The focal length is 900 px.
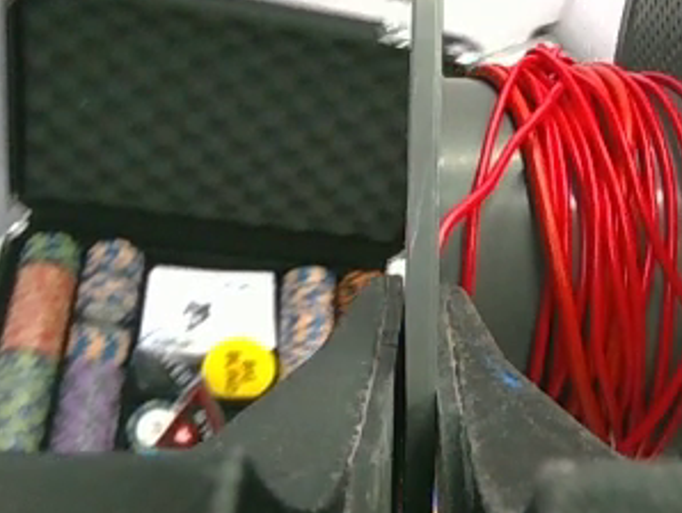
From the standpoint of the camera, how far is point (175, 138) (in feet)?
2.091

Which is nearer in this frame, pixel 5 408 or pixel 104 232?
pixel 5 408

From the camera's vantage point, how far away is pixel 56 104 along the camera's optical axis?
60.7 centimetres

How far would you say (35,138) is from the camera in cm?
62.9

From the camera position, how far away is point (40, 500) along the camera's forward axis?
35 mm

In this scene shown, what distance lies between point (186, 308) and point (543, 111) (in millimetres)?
541

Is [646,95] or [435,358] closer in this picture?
[435,358]

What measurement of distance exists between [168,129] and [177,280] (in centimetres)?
11.9

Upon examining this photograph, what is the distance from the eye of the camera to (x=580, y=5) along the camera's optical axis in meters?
0.980

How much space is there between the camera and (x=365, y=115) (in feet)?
2.051

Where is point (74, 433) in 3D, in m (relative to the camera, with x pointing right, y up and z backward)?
(-0.166, -0.110, -0.591)

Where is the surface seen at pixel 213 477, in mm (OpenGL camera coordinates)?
(-5, -10, -41)

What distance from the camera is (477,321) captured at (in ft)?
0.394

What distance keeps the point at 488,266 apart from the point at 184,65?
0.470m

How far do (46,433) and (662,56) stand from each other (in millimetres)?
497

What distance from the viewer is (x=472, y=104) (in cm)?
15.7

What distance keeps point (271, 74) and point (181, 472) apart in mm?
572

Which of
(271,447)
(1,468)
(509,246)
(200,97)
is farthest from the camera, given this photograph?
(200,97)

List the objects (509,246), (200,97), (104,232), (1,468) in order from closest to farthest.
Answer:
(1,468), (509,246), (200,97), (104,232)

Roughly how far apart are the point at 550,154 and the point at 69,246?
0.560 metres

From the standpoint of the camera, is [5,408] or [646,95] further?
[5,408]

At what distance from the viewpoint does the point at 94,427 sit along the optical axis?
1.956 ft

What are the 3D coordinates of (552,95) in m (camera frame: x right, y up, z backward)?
(0.038, 0.029, -0.158)
